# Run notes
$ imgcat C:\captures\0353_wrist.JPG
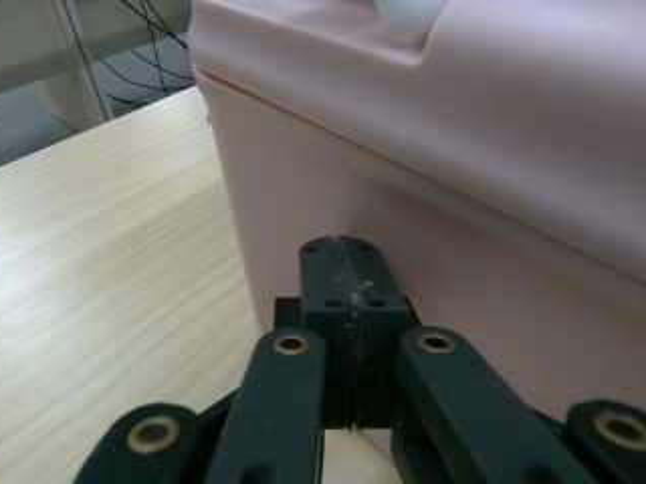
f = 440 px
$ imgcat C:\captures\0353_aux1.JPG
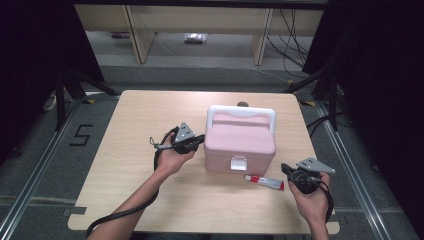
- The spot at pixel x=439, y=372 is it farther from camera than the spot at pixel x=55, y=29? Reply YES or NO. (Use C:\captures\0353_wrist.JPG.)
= NO
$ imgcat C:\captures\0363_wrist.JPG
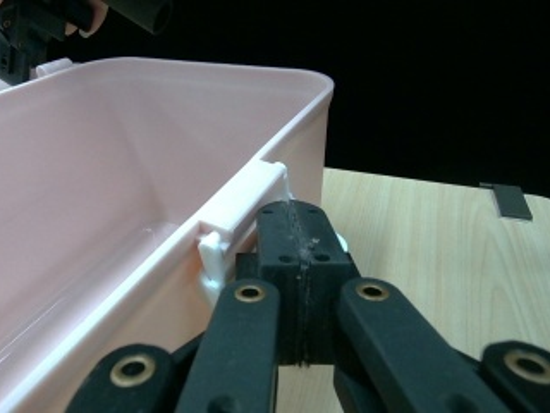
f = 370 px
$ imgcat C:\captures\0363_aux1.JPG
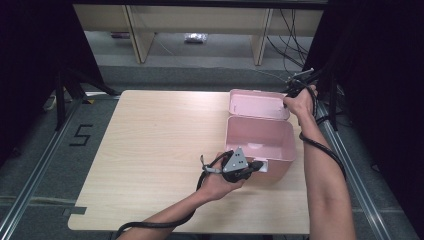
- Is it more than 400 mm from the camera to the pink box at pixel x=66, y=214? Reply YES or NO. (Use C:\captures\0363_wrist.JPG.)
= NO
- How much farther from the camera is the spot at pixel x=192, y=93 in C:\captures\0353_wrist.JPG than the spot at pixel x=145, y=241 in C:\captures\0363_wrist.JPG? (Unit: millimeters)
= 135
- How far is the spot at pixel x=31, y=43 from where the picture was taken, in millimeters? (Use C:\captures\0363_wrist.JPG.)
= 242
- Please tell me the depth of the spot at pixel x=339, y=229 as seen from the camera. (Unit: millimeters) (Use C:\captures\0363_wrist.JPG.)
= 288
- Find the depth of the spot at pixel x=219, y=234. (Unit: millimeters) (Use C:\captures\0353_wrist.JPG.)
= 258
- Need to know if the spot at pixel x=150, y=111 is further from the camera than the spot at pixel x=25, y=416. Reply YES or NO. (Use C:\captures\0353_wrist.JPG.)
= YES
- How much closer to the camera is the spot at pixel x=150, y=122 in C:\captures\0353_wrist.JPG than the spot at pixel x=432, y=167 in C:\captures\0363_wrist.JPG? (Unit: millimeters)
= 446
